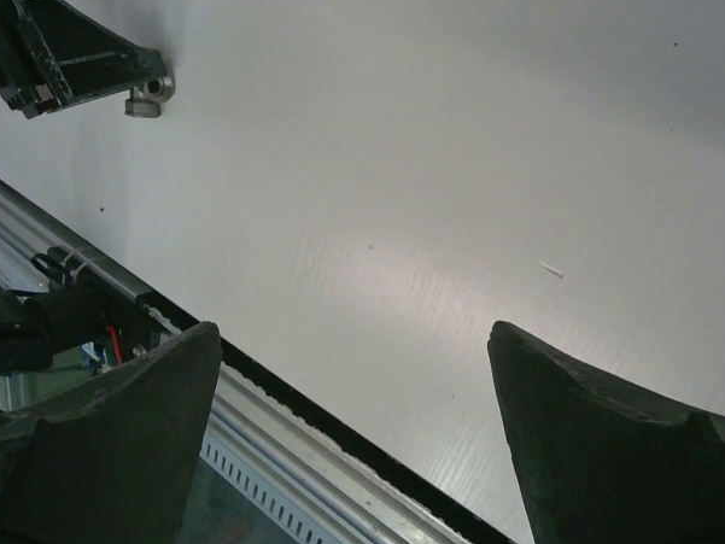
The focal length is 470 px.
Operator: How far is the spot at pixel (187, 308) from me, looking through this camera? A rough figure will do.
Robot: 435 mm
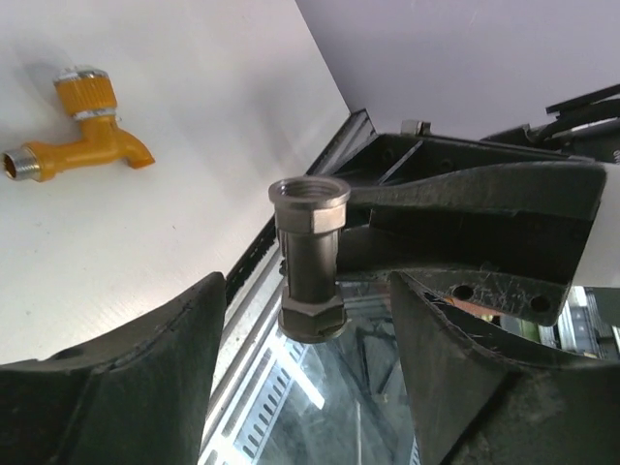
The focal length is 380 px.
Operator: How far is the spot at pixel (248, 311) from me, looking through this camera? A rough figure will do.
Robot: 407 mm
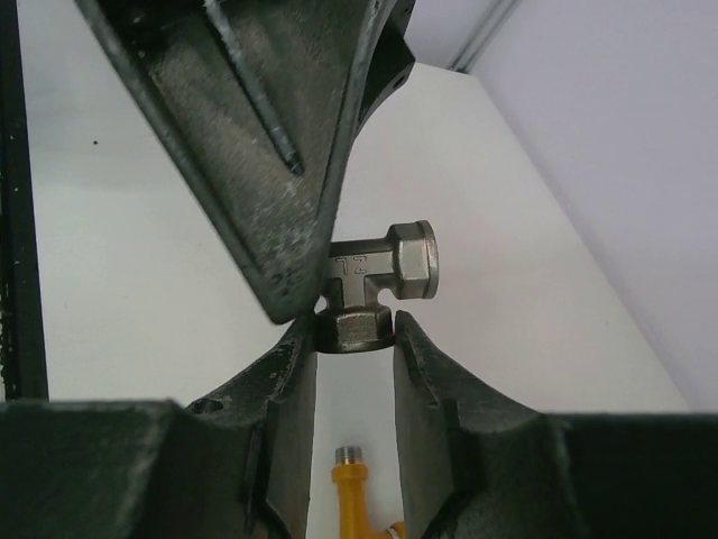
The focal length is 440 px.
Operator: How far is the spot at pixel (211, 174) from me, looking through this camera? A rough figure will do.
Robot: 99 mm
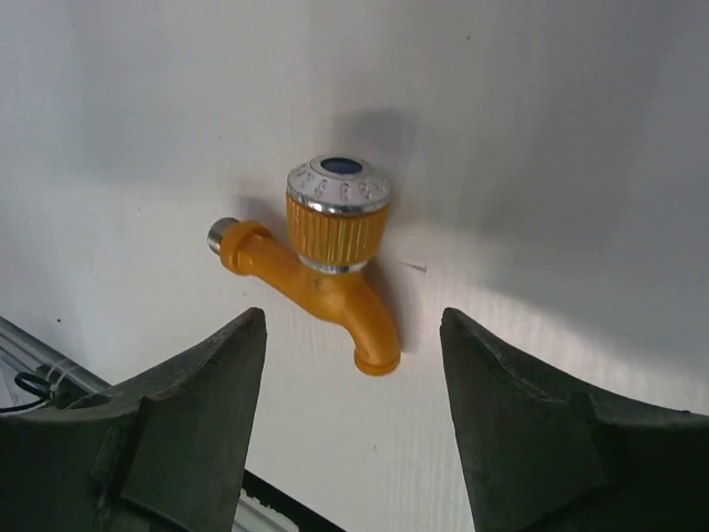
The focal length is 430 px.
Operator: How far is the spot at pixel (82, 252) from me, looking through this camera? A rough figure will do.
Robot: 366 mm
